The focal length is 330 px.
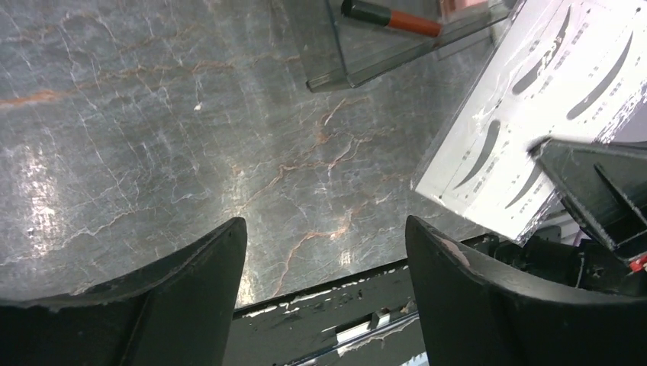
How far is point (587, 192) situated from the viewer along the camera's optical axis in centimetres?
20.5

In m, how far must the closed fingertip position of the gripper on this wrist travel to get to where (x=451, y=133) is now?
0.118

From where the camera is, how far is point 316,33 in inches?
7.76

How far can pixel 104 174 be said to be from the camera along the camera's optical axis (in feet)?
0.695

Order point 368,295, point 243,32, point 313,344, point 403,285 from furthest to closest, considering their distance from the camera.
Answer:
point 403,285 > point 368,295 > point 313,344 > point 243,32

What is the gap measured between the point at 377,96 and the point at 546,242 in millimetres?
351

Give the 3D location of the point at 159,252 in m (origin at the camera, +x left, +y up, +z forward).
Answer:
(0.120, -0.048, 0.232)

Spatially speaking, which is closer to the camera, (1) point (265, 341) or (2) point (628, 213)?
(2) point (628, 213)

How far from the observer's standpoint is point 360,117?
12.52 inches

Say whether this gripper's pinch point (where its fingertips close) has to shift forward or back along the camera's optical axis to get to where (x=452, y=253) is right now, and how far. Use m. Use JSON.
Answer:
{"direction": "back", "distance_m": 0.051}

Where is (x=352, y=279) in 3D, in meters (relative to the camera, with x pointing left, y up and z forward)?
(-0.023, -0.096, 0.330)

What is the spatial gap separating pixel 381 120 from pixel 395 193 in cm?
7.8

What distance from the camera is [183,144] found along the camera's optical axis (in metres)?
0.235

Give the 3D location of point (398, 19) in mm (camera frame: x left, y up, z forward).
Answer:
(-53, 125, 250)

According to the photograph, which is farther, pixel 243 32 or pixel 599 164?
pixel 243 32

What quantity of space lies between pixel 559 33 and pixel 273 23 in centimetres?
19.8

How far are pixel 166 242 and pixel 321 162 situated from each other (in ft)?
0.461

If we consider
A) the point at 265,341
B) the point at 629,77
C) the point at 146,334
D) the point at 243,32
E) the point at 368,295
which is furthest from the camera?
the point at 368,295

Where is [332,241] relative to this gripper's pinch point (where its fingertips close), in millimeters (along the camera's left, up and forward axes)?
(-5, -36, 162)

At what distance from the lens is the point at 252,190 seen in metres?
0.266

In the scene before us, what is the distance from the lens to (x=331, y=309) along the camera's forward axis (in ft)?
1.040

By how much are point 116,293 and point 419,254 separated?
98 millimetres

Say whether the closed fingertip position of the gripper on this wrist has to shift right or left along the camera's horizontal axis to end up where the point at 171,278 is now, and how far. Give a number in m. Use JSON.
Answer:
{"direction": "left", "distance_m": 0.037}

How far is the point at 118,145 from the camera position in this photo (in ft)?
0.703

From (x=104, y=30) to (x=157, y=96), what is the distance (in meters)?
0.047

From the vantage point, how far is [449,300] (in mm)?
95
